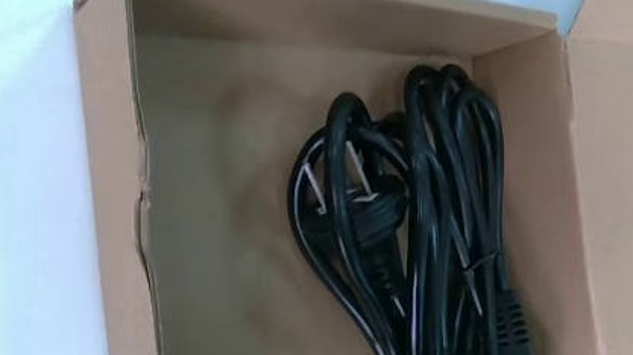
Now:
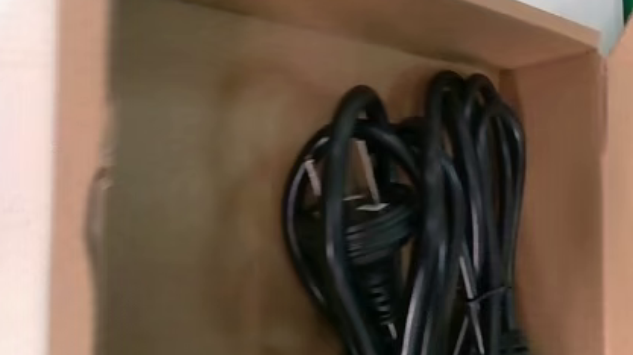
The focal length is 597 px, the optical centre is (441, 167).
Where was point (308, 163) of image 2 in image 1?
moved
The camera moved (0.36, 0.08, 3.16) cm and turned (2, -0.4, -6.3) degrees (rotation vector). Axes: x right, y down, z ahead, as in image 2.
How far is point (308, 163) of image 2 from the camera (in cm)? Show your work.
In image 1: it moved, so can't triangulate
Depth ≈ 18.6 cm
